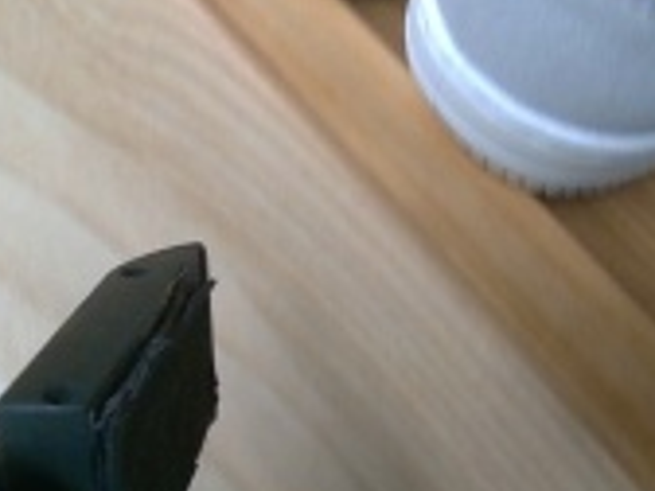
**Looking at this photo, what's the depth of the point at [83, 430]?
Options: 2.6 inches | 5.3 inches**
2.6 inches

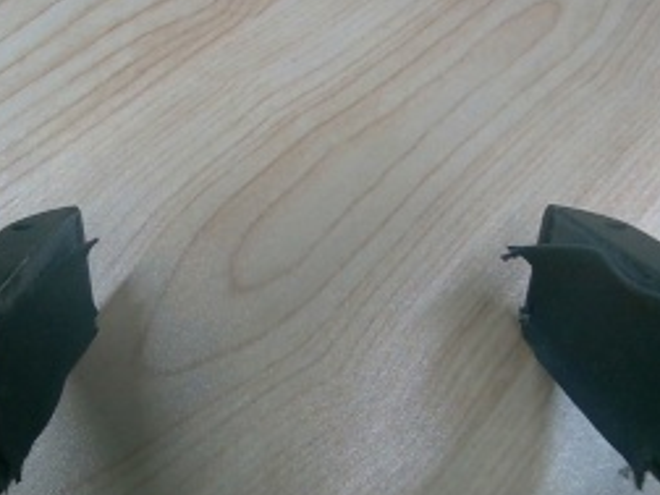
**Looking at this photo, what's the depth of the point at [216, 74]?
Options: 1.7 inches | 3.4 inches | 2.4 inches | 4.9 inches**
4.9 inches

